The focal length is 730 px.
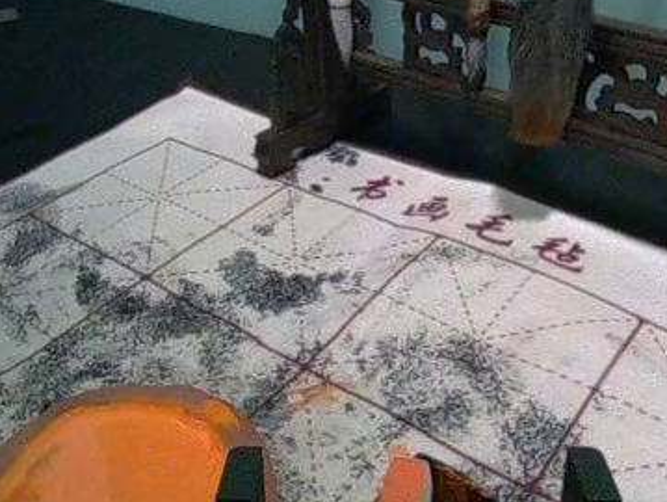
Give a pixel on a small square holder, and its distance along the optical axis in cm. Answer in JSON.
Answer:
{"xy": [469, 499], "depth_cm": 19.6}

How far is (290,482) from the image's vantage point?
25.0 centimetres

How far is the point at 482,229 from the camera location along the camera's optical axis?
35.0cm

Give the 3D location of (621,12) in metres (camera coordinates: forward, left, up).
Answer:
(0.398, -0.162, 0.134)

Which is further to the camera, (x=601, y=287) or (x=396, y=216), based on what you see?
(x=396, y=216)

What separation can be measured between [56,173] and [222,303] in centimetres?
16.9

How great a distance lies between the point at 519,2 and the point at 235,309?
17.4 cm

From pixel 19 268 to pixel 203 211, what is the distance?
0.092 m

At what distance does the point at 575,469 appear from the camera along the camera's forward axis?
152 mm

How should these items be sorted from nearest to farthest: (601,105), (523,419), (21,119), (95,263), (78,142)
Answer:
(523,419), (601,105), (95,263), (78,142), (21,119)

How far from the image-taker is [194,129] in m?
0.463

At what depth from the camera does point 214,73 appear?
1.745 ft

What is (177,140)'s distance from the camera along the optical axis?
45.4 cm

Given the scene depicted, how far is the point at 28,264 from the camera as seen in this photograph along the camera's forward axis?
36.4 cm

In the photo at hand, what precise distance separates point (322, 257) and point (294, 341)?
0.057 metres

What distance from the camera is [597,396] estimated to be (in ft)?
0.861

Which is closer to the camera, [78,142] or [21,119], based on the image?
[78,142]

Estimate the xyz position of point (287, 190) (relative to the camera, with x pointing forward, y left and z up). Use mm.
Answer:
(399, 25, 33)
